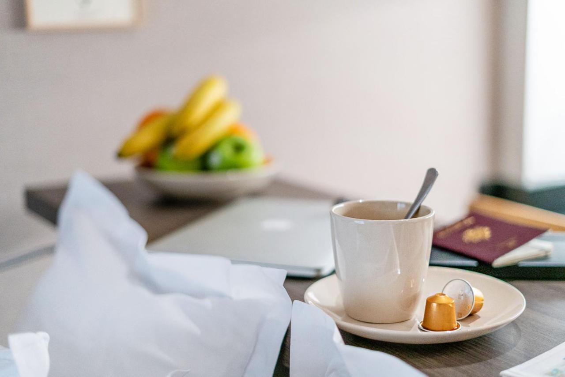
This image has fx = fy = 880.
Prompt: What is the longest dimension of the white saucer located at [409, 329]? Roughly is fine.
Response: 203 millimeters

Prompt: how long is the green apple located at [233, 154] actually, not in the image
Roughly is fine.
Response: 89 millimeters

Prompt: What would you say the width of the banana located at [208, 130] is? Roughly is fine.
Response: 34 millimeters

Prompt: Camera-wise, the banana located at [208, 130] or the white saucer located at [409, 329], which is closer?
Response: the white saucer

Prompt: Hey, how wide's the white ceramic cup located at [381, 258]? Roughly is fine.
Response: 86 millimeters

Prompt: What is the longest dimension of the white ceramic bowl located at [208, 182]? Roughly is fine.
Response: 198 millimeters

